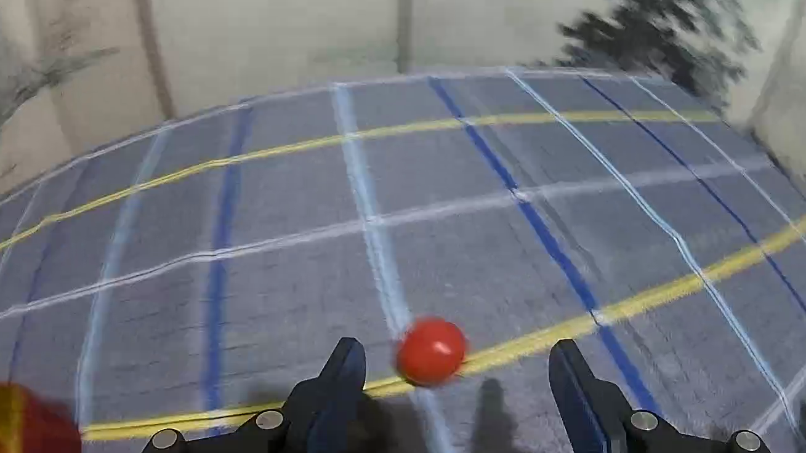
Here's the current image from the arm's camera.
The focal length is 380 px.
Can I get the width of the glossy red tomato near column 432, row 347?
A. 18 mm B. 11 mm C. 29 mm D. 47 mm
C
